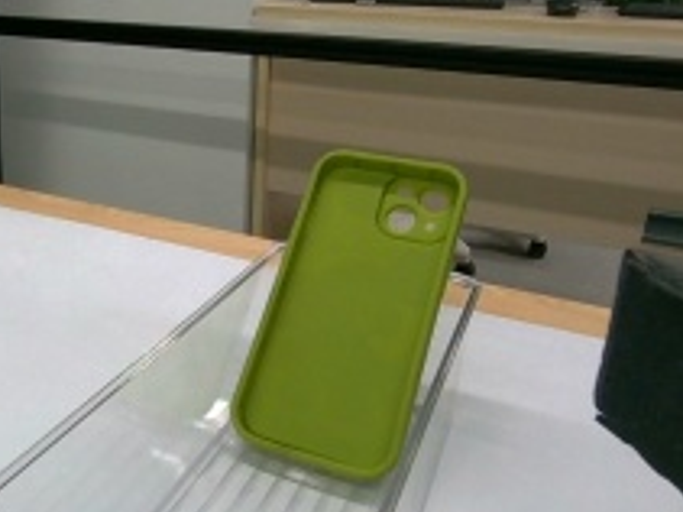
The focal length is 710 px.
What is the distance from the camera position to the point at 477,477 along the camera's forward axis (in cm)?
31.9

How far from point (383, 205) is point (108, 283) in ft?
0.68

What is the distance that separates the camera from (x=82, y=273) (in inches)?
18.37

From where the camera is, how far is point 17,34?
4.450ft

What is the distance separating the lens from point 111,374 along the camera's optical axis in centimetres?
35.7

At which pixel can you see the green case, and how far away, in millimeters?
[351, 312], 333 millimeters

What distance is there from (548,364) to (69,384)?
260mm

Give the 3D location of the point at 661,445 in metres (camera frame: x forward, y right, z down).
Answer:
(0.092, 0.037, 0.022)

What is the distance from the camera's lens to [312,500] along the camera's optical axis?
0.29m

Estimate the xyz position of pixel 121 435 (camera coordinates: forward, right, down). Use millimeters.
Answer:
(237, -76, 63)

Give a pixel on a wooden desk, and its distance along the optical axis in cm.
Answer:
(558, 115), 141.1 cm

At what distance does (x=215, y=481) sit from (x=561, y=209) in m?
1.29

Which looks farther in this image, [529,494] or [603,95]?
[603,95]

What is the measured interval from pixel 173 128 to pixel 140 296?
1.28 metres

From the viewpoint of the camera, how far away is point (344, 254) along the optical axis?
0.35 m

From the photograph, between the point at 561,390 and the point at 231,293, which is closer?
the point at 231,293

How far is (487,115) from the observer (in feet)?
4.76

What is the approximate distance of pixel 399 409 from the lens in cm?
30.9
